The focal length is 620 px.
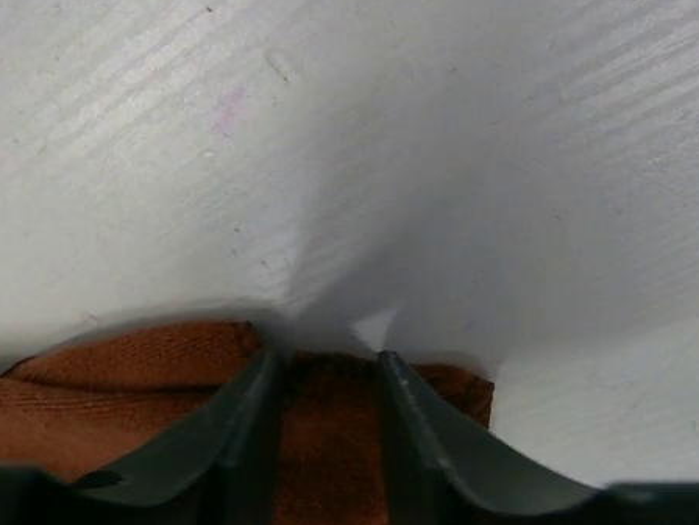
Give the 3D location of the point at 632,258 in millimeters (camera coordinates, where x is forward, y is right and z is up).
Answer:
(128, 58, 1)

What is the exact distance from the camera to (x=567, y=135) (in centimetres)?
11.8

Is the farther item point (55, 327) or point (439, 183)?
point (55, 327)

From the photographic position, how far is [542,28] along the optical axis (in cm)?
11.0

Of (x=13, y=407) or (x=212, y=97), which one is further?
(x=13, y=407)

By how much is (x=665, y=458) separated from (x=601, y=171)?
8.0cm

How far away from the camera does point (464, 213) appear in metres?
0.129

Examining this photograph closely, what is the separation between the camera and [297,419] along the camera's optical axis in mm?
151

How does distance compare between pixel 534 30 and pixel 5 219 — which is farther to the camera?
pixel 5 219

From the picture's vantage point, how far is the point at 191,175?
0.447 feet

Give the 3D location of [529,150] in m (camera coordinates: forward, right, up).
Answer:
(0.121, 0.035, 0.021)

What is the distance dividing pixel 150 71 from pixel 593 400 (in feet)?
0.410

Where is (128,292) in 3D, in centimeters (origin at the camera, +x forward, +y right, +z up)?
(15.7, -5.7, -0.8)

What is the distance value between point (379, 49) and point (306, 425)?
0.291 ft

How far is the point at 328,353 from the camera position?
0.507ft

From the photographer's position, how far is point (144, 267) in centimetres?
15.2

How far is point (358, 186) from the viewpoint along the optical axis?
131 mm

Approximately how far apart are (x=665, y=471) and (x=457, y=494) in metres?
0.116

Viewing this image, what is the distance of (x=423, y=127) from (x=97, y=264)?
0.089 meters

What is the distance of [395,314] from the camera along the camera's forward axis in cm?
14.5
